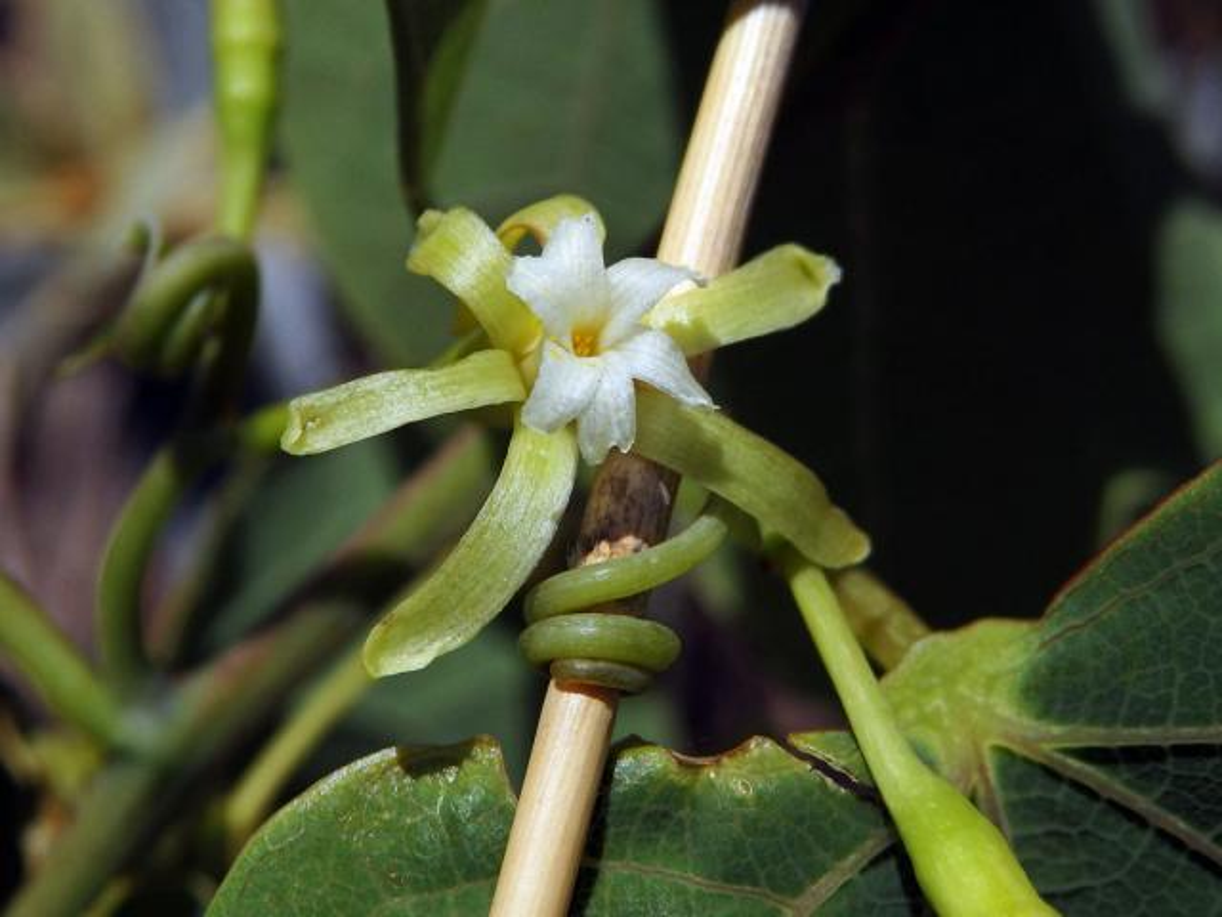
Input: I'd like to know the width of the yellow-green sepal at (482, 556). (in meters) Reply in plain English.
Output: In reality, the yellow-green sepal at (482, 556) is 0.005 m wide.
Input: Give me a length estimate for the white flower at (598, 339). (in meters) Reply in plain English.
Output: The physical length of the white flower at (598, 339) comes to roughly 0.016 m.
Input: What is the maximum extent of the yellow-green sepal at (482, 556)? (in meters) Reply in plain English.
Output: The real-world length of the yellow-green sepal at (482, 556) comes to approximately 0.020 m.
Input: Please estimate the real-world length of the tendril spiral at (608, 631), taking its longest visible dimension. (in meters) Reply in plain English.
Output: The length of the tendril spiral at (608, 631) is about 0.016 m.
